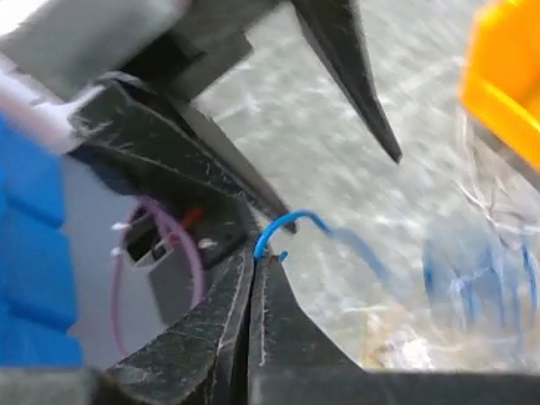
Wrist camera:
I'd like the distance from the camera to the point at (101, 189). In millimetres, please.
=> 710 millimetres
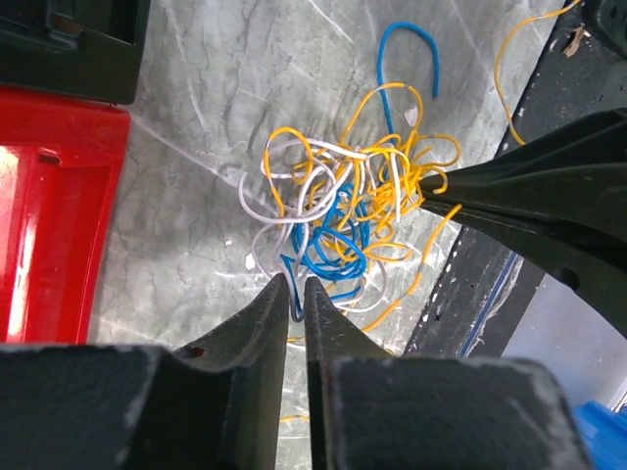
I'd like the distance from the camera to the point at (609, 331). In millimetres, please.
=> 437 millimetres
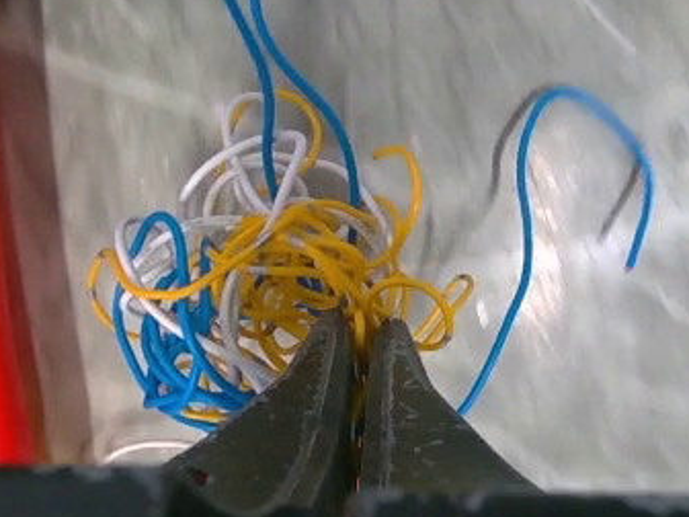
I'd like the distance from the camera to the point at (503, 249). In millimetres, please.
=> 200 millimetres
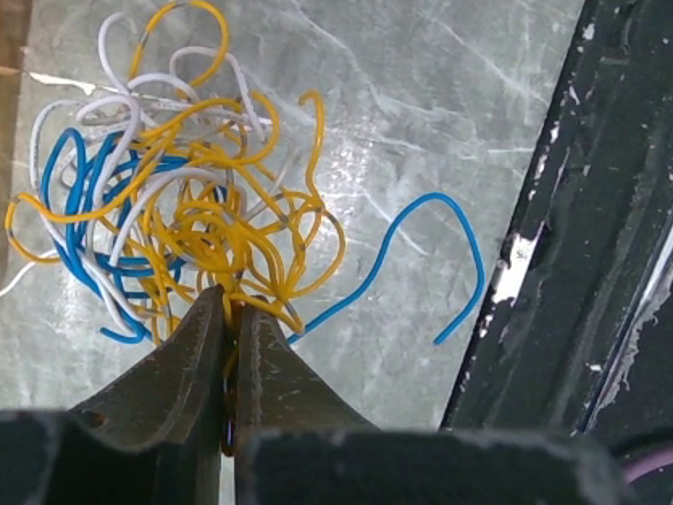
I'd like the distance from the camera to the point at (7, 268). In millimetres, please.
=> 233 millimetres
